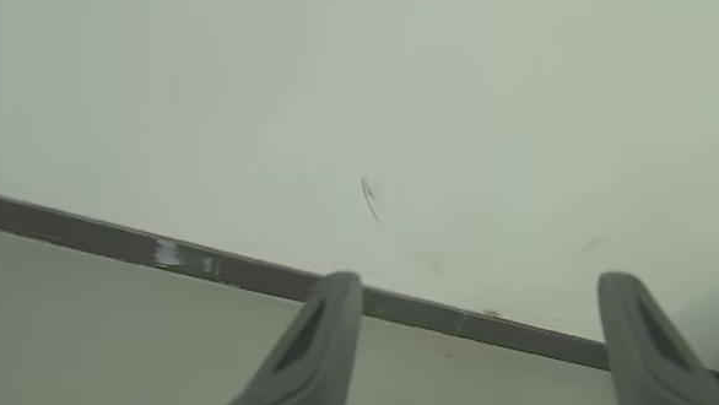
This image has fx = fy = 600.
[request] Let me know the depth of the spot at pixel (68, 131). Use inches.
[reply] 26 inches
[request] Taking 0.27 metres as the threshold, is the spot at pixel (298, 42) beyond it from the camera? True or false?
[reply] True
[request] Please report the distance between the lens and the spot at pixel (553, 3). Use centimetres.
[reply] 50 centimetres
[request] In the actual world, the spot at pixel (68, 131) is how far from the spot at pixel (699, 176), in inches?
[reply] 25 inches
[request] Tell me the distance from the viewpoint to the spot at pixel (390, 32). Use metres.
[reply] 0.54 metres
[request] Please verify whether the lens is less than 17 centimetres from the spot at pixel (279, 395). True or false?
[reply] True
